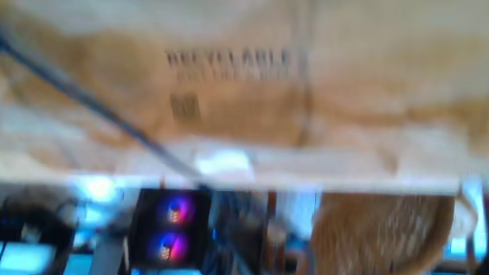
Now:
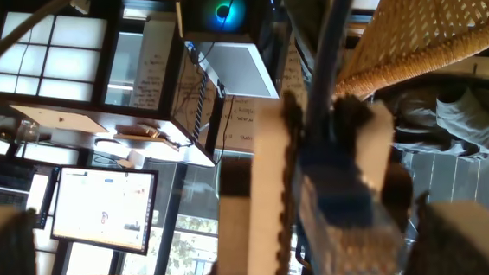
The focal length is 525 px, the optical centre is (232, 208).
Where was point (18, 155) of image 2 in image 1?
out of view
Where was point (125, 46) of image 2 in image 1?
[73, 270]
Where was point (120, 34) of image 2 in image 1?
[69, 259]
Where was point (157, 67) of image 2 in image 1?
out of view
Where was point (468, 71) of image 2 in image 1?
out of view
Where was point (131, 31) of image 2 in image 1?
[81, 255]
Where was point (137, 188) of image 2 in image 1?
out of view
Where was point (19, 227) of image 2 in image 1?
moved
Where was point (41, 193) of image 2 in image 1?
out of view
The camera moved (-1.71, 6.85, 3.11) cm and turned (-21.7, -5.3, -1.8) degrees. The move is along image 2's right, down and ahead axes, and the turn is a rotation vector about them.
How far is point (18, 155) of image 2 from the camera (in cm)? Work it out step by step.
Same point in image 1: out of view, so can't triangulate
Estimated depth ≈ 244.6 cm
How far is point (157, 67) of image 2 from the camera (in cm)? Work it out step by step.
Same point in image 1: out of view, so can't triangulate
Estimated depth ≈ 244.9 cm
